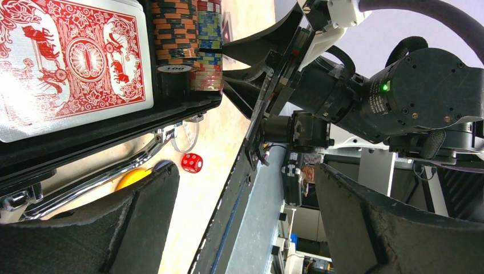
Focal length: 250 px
how wide is the red die, more than 5 centimetres?
No

Need depth of the red die from the camera.
27.2 centimetres

If I'm looking through this camera, how far away is the chip near (165, 11)?
17.0 centimetres

